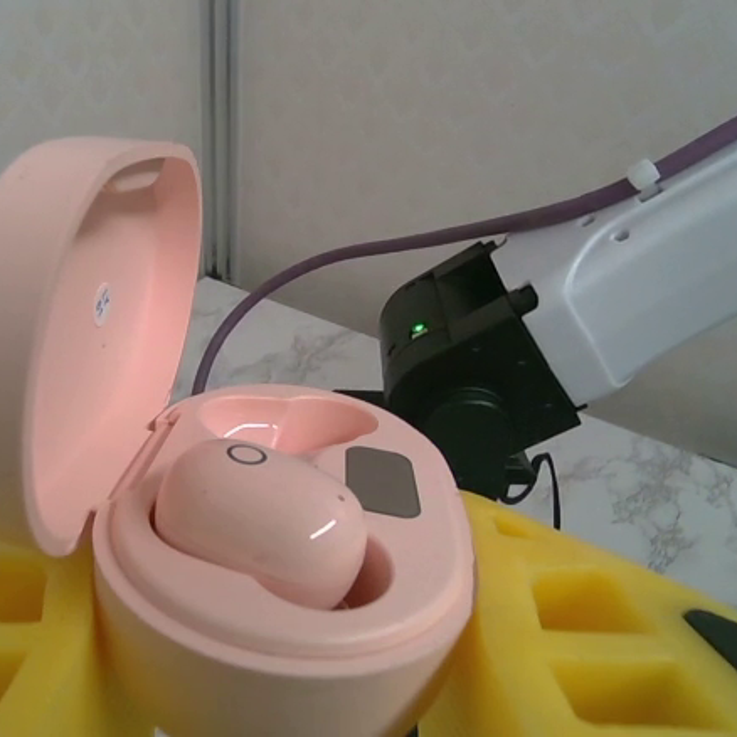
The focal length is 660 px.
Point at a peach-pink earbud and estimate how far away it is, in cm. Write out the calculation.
Location: (248, 509)
Endpoints: (168, 471), (363, 561)
Apparent size = sqrt((363 - 168)^2 + (561 - 471)^2) = 215 px
True size: about 2.0 cm
Distance from the camera = focal length * true size / apparent size = 660 * 2.0 / 215 = 6.1 cm
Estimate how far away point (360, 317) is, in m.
0.881
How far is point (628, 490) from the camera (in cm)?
58.5
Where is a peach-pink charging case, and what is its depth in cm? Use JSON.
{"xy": [54, 433], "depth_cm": 7.0}
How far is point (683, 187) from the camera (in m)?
0.222
